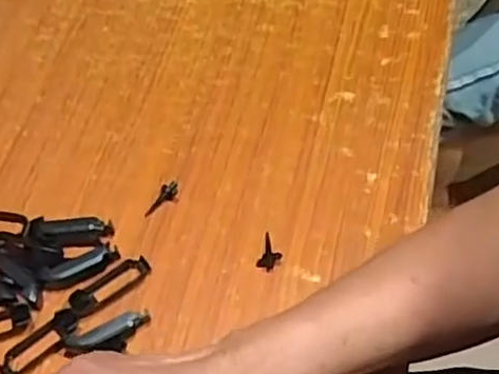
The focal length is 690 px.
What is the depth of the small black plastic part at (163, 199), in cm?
49.0
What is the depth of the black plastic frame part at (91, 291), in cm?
45.6
